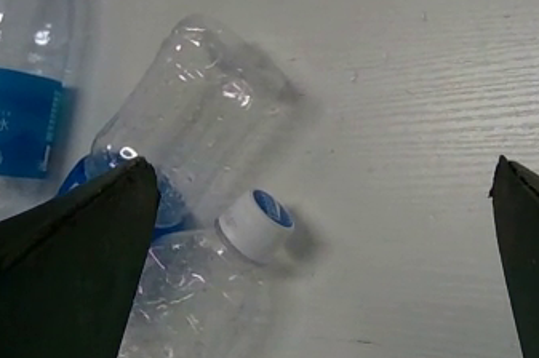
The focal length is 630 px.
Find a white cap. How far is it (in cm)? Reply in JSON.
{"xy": [256, 222], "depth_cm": 28.9}
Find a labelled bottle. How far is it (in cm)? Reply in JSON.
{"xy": [3, 95], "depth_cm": 37.2}
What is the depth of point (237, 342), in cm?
32.2
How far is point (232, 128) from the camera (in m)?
0.345
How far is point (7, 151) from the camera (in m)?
0.370
